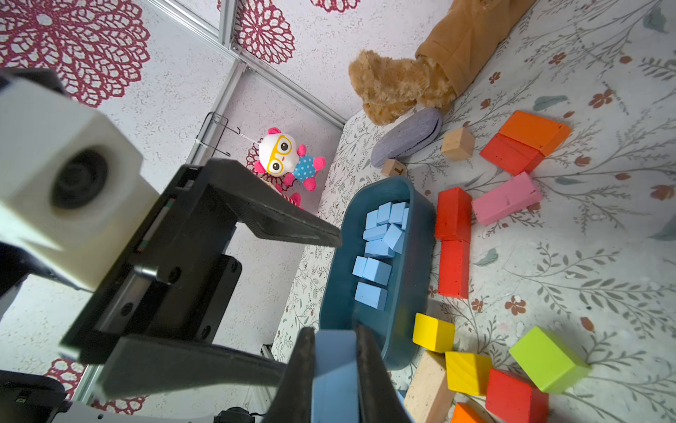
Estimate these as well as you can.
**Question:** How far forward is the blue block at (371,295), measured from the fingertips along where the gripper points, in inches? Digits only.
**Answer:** 8.2

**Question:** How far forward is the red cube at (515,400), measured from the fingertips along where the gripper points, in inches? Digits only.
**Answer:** 1.5

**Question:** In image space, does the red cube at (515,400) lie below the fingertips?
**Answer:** yes

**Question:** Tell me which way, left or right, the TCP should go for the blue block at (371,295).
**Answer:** right

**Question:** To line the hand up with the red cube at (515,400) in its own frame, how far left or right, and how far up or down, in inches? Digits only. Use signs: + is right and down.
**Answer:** (5.3, 4.5)

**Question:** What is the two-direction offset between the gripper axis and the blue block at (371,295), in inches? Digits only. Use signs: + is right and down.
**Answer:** (2.1, 7.5)

